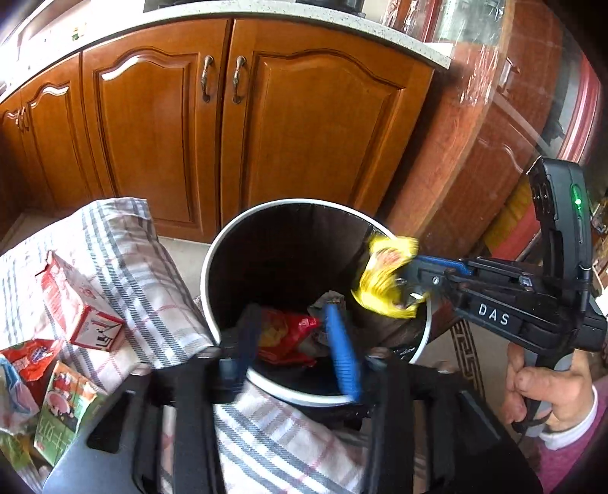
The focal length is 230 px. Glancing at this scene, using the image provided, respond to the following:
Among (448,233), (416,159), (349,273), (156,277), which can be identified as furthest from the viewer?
(416,159)

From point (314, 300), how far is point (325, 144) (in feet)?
1.217

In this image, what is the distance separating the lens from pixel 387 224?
2.318ft

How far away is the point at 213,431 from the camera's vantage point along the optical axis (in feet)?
0.143

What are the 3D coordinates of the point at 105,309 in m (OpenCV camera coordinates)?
(-0.135, 0.042, 0.126)

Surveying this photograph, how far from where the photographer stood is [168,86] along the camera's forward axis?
0.386m

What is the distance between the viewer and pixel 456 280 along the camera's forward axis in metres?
0.116

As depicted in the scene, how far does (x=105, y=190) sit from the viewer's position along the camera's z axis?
23.22 inches

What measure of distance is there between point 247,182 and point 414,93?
1.571 feet

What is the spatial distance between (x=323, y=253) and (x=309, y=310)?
3.32 inches

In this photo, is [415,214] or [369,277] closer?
[369,277]

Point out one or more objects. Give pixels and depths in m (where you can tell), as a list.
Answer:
- red packet [285, 334]
- bin [207, 281]: 0.165 m
- plaid cloth [125, 266]: 0.169 m
- red-and-white carton [76, 304]

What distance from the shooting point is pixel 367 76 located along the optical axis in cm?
37.9

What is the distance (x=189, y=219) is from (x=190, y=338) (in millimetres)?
621

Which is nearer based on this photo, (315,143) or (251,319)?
(251,319)

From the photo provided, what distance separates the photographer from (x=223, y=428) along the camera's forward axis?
112 millimetres

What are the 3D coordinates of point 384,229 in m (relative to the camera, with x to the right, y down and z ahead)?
(0.099, -0.023, 0.241)

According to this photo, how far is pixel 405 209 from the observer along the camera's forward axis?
61.2 cm
